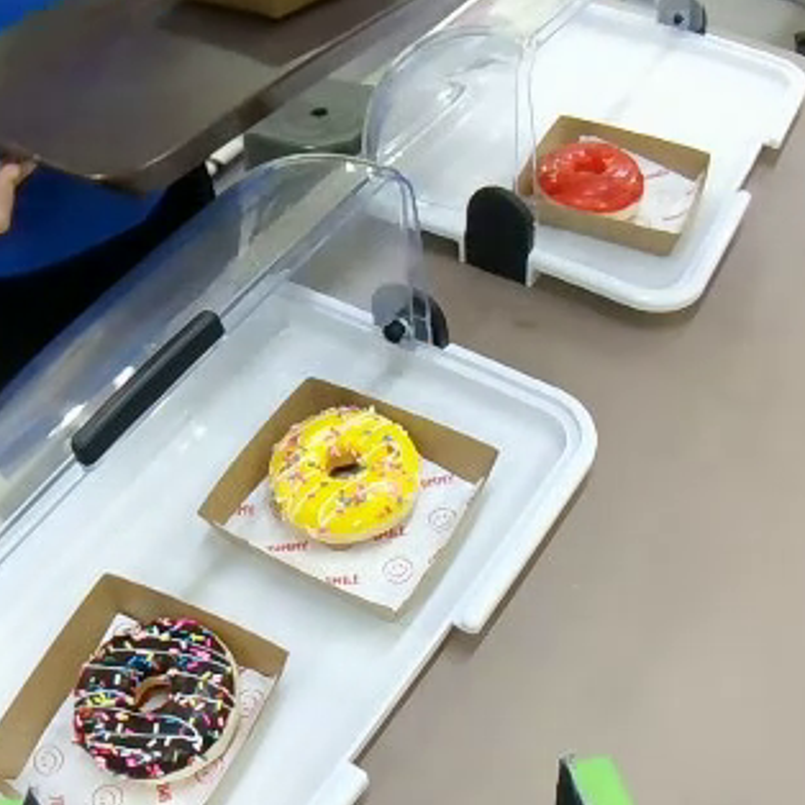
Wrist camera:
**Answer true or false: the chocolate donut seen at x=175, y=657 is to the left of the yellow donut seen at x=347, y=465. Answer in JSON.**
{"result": "true"}

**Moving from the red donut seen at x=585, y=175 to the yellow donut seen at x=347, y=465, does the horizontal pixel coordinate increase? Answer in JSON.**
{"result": "no"}

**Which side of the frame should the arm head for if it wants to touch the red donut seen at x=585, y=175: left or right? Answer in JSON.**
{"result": "right"}

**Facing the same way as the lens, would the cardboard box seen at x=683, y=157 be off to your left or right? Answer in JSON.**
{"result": "right"}

